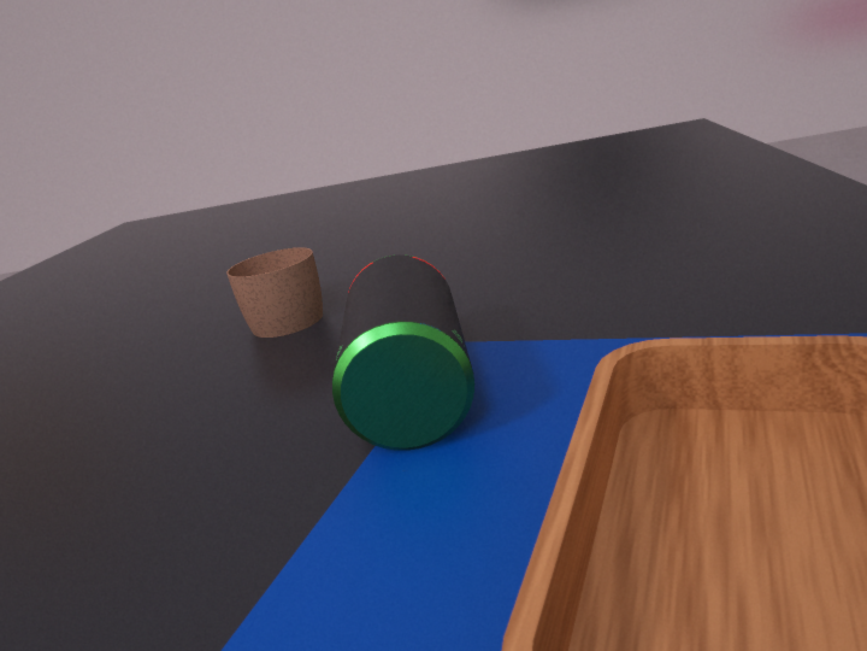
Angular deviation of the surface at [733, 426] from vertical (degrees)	90
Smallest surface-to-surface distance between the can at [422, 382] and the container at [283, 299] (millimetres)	94
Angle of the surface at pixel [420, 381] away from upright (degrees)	0
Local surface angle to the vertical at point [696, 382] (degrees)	0
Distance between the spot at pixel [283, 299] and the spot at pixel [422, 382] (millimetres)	220
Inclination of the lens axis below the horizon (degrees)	22
